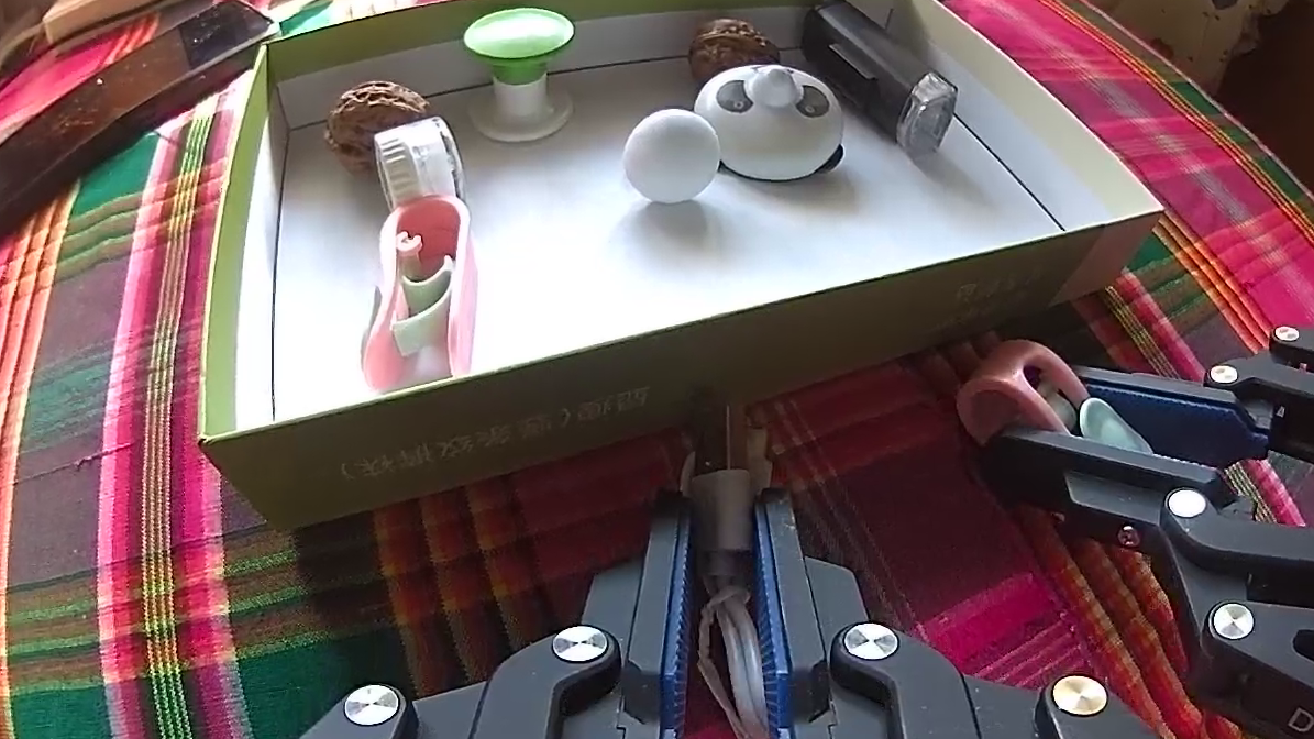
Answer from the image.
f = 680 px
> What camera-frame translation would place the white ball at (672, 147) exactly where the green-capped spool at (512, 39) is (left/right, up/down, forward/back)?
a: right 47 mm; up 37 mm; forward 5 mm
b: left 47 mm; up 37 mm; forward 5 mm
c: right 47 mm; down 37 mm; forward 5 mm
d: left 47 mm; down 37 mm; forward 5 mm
b
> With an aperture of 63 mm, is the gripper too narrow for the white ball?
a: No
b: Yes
a
